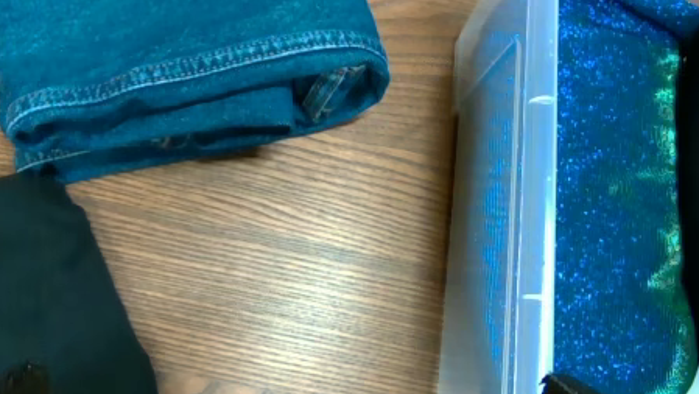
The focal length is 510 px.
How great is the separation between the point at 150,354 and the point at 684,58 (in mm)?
359

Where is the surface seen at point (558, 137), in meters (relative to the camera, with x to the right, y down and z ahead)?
(0.110, -0.031, 0.284)

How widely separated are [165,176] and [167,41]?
0.084m

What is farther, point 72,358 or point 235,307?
point 235,307

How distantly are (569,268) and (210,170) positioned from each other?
8.20 inches

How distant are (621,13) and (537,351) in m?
0.233

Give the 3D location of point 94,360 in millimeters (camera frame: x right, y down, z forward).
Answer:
(-128, 82, 237)

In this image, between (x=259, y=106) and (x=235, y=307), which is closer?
(x=259, y=106)

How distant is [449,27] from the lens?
14.93 inches

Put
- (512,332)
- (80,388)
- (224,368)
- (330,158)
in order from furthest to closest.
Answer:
(330,158) > (224,368) > (80,388) > (512,332)

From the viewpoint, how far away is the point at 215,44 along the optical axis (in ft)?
0.839

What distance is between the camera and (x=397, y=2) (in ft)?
1.234

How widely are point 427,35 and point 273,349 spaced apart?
242 mm

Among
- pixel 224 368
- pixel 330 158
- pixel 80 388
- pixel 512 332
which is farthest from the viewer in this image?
pixel 330 158

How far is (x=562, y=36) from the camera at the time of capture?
11.92 inches

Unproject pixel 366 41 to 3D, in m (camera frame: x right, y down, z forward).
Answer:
(0.008, -0.083, 0.277)

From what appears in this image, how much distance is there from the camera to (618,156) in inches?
11.57

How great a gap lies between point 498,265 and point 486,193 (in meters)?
0.052

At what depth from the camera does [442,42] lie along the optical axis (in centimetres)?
37.4

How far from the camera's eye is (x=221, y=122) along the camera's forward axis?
0.263m

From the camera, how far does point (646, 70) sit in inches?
12.35

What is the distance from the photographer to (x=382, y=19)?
0.369 metres
